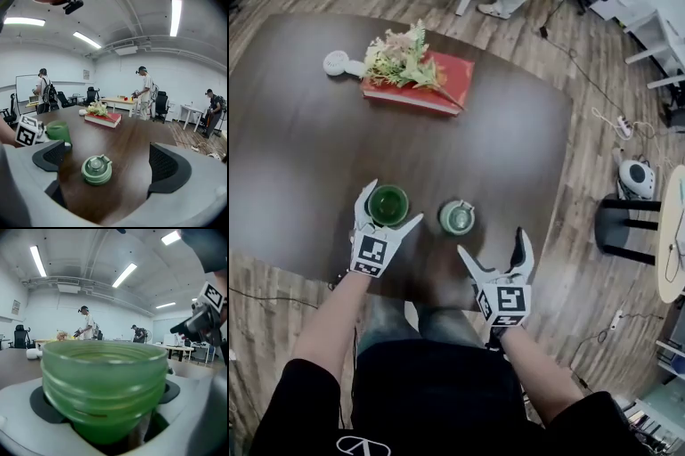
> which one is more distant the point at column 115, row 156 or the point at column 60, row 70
the point at column 60, row 70
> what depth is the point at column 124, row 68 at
9.9 ft
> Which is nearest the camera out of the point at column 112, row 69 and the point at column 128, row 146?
the point at column 128, row 146
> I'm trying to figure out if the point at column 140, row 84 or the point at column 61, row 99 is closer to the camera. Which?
the point at column 61, row 99
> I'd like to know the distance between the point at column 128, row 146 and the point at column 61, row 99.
10.7 ft
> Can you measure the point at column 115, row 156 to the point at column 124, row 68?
12.3 ft
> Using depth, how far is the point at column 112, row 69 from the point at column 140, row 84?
5.8 ft
